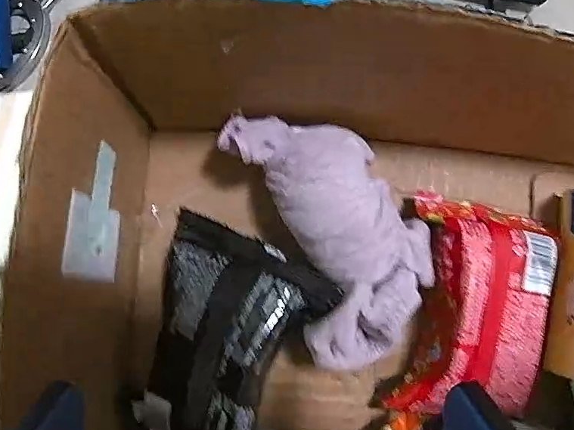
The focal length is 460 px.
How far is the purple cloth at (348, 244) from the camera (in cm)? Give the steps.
Actual size ≈ 9.8 cm
Opposite edges: (296, 127), (394, 345)
Apparent size = √((394 - 296)² + (345 - 127)²) = 239 px
Distance = focal length · actual size / apparent size = 460 · 9.8 / 239 = 18.9 cm
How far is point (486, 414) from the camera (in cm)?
9.3
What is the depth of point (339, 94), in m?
0.18
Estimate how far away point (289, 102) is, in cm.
18.9
